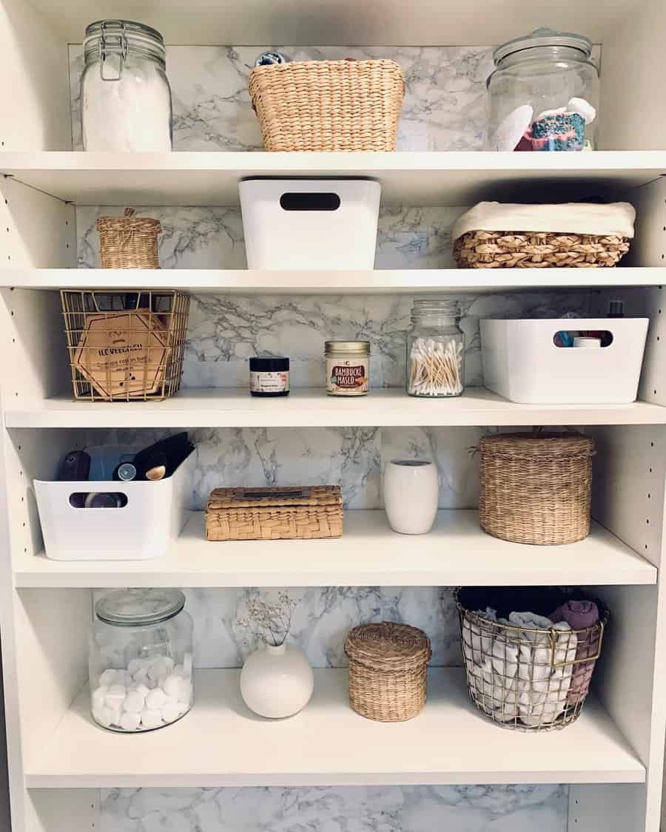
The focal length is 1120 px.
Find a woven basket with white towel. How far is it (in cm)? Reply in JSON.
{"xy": [543, 235], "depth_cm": 159.2}
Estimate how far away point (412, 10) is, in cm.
167.6
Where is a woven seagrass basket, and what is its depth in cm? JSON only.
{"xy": [538, 250], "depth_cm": 159.4}
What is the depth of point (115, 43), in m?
1.576
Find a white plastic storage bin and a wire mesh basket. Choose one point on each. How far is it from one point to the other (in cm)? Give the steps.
White plastic storage bin: pixel (563, 366), depth: about 161.3 cm
Wire mesh basket: pixel (527, 663), depth: about 168.6 cm
Gap in the image plane: about 44.7 cm
Depth gap = 168.6 - 161.3 = 7.3 cm
Straight-line distance = sqrt(gap in the image plane^2 + depth gap^2) = sqrt(44.7^2 + 7.3^2) = 45.3 cm
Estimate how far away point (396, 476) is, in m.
1.753
